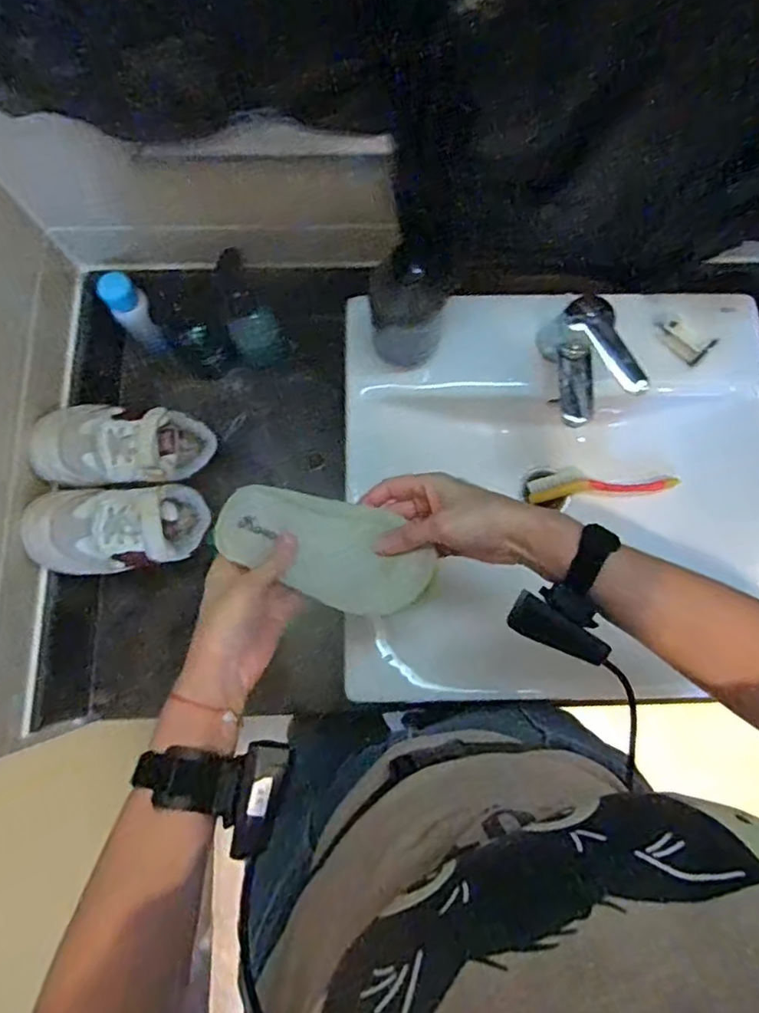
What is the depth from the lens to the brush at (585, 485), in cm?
70.5
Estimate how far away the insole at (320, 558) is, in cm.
49.0
